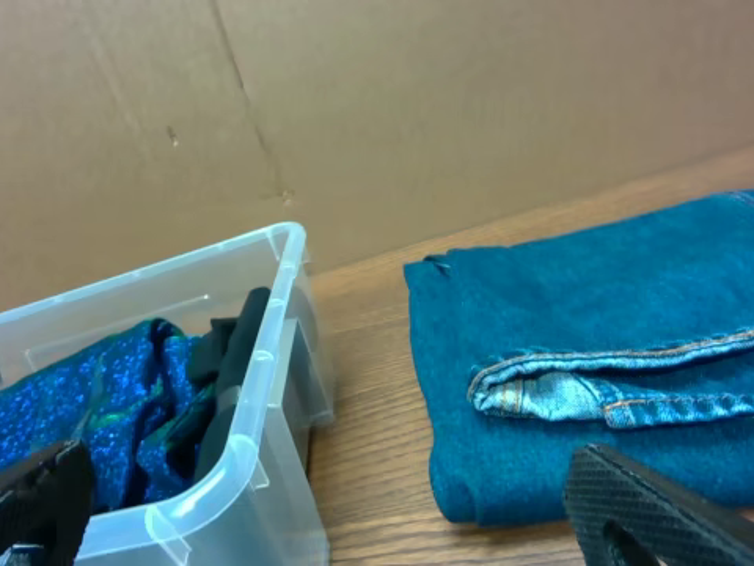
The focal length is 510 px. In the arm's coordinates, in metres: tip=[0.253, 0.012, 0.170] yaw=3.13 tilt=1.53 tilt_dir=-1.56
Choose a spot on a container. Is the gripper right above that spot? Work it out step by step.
Container: pixel (277, 500)
Spot straight below the gripper: below the image
Error right in the image ≈ -0.061 m
Error up in the image ≈ 0.090 m
Image right, in the arm's axes = (cos(yaw), sin(yaw)) = (cos(3.13), sin(3.13)) = (-1.000, 0.012)
Image up, in the arm's axes = (-sin(yaw), cos(yaw)) = (-0.012, -1.000)
Move = error right · image right + error up · image up = -0.061 · (-1.000, 0.012) + 0.090 · (-0.012, -1.000) = (0.060, -0.091) m
New position = tip + move = (0.253, 0.012) + (0.060, -0.091) = (0.313, -0.079) m
Length of the move = √(0.060² + (-0.091)²) = 0.109 m
Lined up (within 0.02 m)? 0.109 ≥ 0.02, so no
